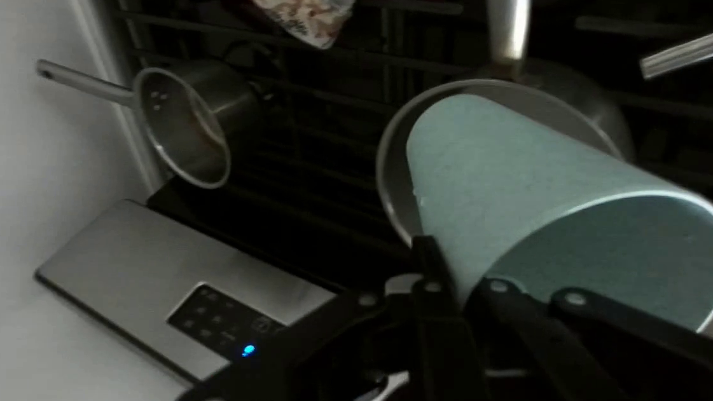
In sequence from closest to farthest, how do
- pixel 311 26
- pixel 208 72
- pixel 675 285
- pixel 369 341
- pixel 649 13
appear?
pixel 369 341
pixel 675 285
pixel 649 13
pixel 311 26
pixel 208 72

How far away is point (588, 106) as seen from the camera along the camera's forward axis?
0.295m

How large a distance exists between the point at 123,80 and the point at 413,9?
0.492 metres

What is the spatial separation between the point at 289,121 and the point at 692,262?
46.8 centimetres

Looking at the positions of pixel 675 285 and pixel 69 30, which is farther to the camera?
pixel 69 30

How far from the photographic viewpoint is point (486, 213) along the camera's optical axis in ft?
0.460

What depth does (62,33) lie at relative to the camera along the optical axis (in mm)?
624

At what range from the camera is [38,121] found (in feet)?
2.041

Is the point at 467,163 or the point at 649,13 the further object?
the point at 649,13

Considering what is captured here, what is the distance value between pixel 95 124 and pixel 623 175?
0.729 metres

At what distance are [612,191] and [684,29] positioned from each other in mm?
259

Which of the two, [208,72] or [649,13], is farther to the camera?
[208,72]

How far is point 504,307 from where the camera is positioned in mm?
115

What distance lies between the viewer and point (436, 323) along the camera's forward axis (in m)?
0.103

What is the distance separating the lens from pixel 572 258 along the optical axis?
0.638ft

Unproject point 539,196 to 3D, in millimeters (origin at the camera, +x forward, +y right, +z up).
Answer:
(131, 51, 1)

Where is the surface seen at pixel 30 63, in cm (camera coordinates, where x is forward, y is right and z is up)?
(59.9, -41.4, 17.5)

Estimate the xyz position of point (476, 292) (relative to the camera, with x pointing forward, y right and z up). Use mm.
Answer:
(127, 33, -25)

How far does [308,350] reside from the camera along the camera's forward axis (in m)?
0.099

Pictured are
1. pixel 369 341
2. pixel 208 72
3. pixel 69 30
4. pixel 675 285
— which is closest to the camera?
pixel 369 341

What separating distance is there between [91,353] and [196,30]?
18.07 inches

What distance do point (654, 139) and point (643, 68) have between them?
0.072m

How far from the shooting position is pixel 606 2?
0.340 meters
